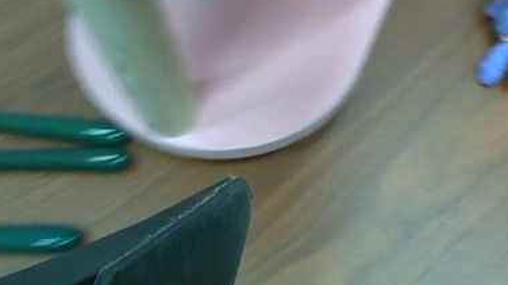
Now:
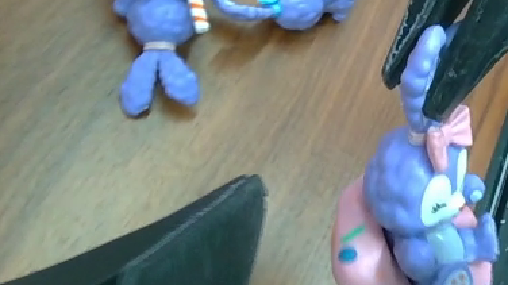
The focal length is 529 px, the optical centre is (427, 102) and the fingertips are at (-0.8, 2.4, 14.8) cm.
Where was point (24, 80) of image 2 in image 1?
[427, 45]
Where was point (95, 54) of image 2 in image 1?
[468, 39]
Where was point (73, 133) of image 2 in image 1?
[447, 86]
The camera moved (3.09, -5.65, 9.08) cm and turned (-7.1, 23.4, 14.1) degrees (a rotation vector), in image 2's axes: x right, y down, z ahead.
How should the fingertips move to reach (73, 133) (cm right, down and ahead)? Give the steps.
Match in image 1: (447, 86)
Lens distortion: small
Corrected for the turn = (447, 86) rotated by (7.1, -23.4, -14.1) degrees = (209, 39)
Parallax in x = 209 - 73 = 136 px
Pixels from centre = 209 - 427 = -218 px
Depth = (focal length · move right - pixels from centre · move ahead) / parallax = (529 · 3.09 - (-218) · 9.08) / 136 = (1634.61 - (-1979.44)) / 136 = 3614.05 / 136 = 26.6 cm
Right of the camera ≈ -18.1 cm
Down from the camera ≈ 1.5 cm
From the fingertips = (right, down, depth) - fingertips = (-18.1, 1.5, 26.6) - (-0.8, 2.4, 14.8) = (-17.3, -0.9, 11.8) cm
Between the fingers? no
